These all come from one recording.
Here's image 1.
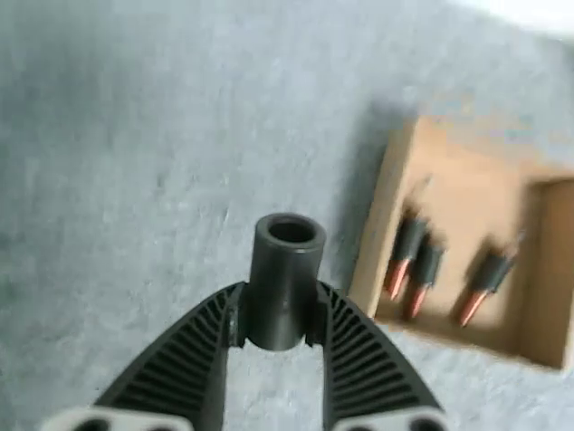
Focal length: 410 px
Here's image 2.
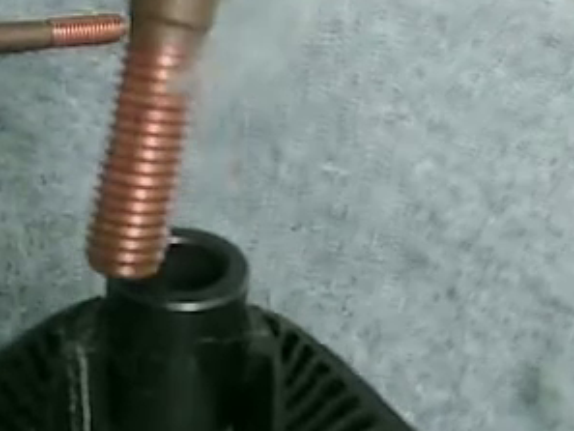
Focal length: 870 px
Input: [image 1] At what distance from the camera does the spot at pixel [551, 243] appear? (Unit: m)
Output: around 0.329 m
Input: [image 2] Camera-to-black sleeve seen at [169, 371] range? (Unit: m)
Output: around 0.110 m
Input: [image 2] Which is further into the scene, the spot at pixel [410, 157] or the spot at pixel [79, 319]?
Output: the spot at pixel [410, 157]
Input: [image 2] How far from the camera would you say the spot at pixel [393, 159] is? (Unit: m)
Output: around 0.284 m
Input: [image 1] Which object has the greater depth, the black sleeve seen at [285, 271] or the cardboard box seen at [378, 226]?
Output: the cardboard box
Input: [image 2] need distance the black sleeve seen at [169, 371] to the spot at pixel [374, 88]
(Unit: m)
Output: around 0.216 m
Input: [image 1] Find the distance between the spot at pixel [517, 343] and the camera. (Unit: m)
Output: around 0.322 m
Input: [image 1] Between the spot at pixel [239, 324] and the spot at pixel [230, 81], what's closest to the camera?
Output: the spot at pixel [239, 324]
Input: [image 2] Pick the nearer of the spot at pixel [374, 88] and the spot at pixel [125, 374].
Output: the spot at pixel [125, 374]
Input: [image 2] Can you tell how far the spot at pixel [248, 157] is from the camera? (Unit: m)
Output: around 0.265 m
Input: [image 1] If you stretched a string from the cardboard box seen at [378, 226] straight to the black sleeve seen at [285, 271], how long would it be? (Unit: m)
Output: around 0.195 m
